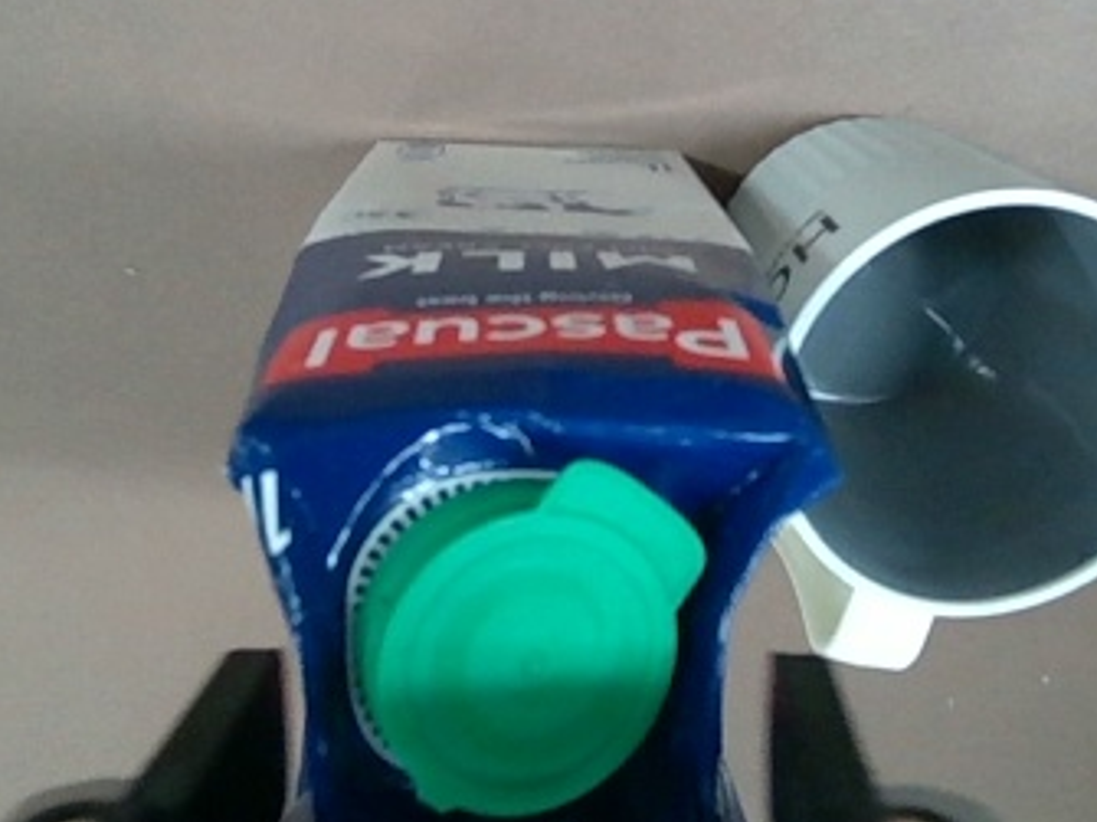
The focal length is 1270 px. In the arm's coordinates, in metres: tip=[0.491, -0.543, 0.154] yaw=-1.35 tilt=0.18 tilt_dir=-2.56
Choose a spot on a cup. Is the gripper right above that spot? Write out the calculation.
Cup: at (1003, 348)
Spot straight below the gripper: (520, 372)
Error right in the image ≈ 0.111 m
Error up in the image ≈ 0.012 m
Image right, in the arm's axes = (cos(yaw), sin(yaw)) = (cos(-1.35), sin(-1.35)) = (0.219, -0.976)
Image up, in the arm's axes = (-sin(yaw), cos(yaw)) = (0.976, 0.219)
Move = error right × image right + error up × image up = 0.111 × (0.219, -0.976) + 0.012 × (0.976, 0.219) = (0.036, -0.106) m
Target = tip + move = (0.491, -0.543) + (0.036, -0.106) = (0.527, -0.649) m
Length of the move = √(0.036² + (-0.106)²) = 0.112 m
Lined up (within 0.02 m)? 0.112 ≥ 0.02, so no
